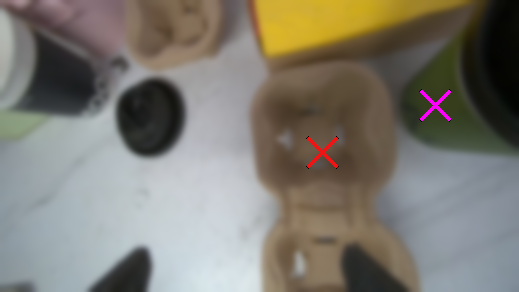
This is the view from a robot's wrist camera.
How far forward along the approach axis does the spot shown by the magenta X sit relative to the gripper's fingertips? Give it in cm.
~5.5 cm

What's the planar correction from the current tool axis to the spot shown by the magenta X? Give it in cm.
11.6 cm to the right; 5.0 cm up

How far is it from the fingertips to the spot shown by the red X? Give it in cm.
~13.6 cm

